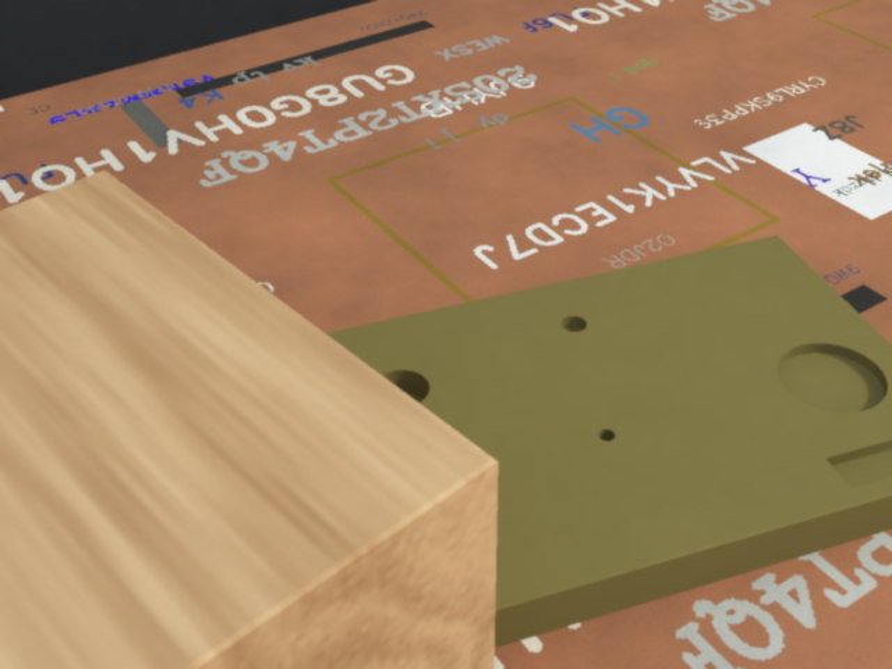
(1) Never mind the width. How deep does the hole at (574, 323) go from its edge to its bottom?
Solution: 0.004 meters.
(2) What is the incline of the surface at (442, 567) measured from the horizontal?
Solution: 90°.
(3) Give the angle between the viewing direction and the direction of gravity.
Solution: 51°.
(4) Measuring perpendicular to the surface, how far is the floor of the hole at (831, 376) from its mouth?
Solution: 0.004 meters.
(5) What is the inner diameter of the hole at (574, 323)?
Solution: 0.008 meters.
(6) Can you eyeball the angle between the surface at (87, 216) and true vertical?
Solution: 90°.
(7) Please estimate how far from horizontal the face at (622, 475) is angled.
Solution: 0°.
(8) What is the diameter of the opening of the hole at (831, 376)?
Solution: 0.031 meters.
